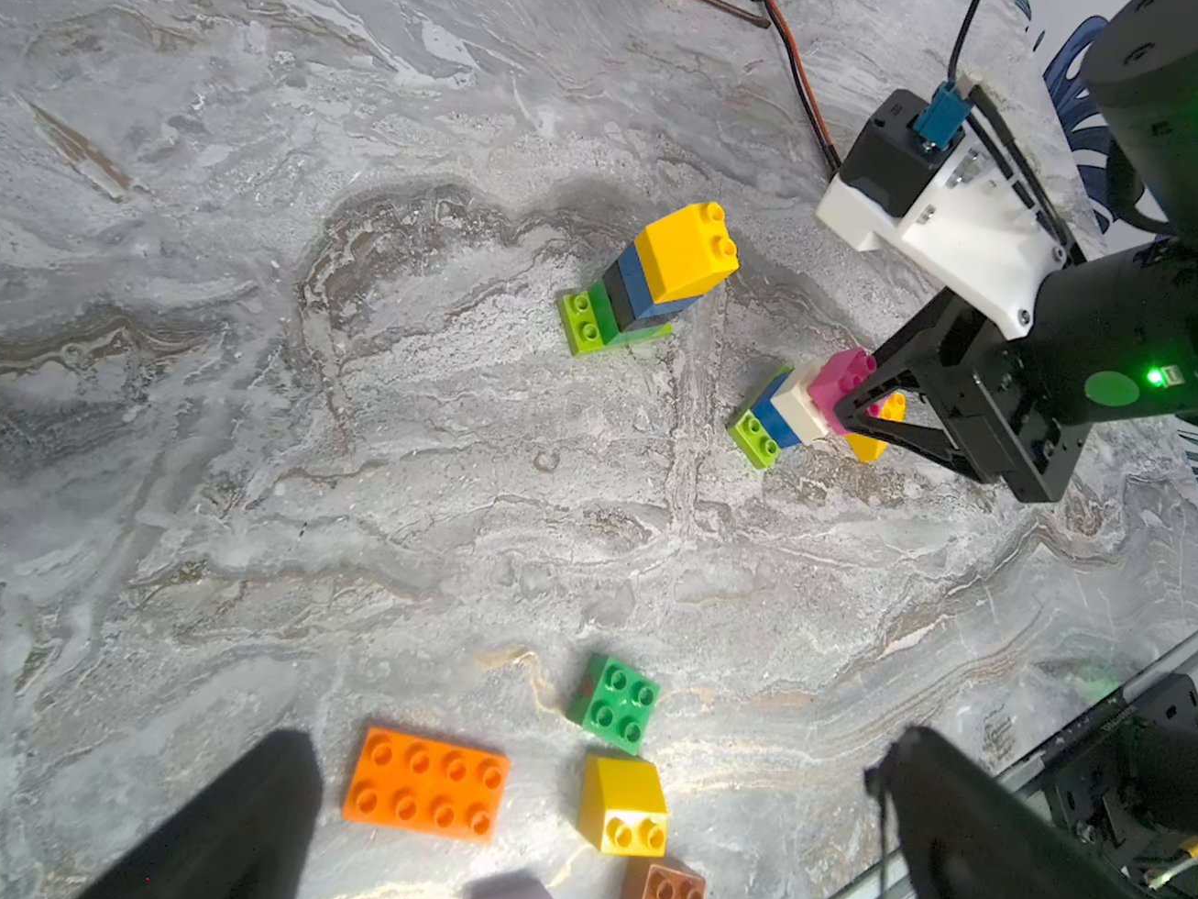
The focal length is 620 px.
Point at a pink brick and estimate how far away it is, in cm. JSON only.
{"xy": [849, 367], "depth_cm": 33.4}
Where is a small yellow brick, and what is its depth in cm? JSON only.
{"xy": [684, 245], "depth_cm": 27.8}
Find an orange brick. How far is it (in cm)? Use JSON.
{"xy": [427, 787], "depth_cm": 25.6}
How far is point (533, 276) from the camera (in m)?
0.343
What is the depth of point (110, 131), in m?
0.273
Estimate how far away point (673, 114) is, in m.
0.415
